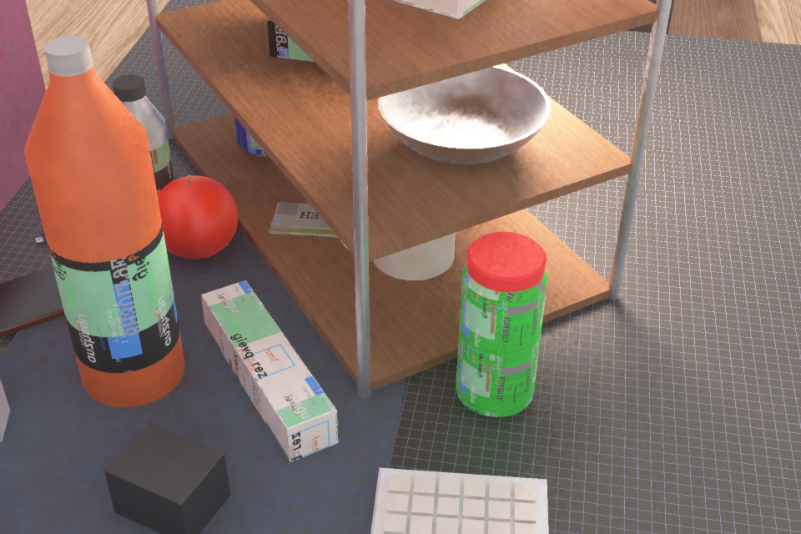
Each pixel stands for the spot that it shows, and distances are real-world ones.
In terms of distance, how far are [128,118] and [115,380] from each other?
0.229 m

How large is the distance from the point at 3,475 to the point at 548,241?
54.6cm

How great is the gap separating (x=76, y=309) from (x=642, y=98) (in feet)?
1.595

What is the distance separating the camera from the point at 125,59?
4.507ft

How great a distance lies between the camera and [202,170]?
45.34 inches

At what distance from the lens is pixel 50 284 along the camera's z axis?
100.0cm

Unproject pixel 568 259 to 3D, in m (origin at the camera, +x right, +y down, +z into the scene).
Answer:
(0.164, -0.007, 1.034)

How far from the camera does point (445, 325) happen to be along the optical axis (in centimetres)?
95.7

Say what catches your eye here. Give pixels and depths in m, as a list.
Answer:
- jar (501, 323): 0.812 m
- box (270, 371): 0.866 m

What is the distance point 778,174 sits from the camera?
3.853 feet

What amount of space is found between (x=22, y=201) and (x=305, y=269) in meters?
0.335

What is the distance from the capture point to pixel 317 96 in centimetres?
99.7

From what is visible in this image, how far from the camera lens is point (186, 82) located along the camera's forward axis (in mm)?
1328

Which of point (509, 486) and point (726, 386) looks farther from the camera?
point (726, 386)

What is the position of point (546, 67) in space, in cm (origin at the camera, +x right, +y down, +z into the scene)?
(18.8, -25.8, 136.7)

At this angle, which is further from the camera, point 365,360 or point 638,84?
point 638,84

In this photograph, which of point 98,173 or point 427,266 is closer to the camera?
point 98,173

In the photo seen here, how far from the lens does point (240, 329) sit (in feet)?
2.975
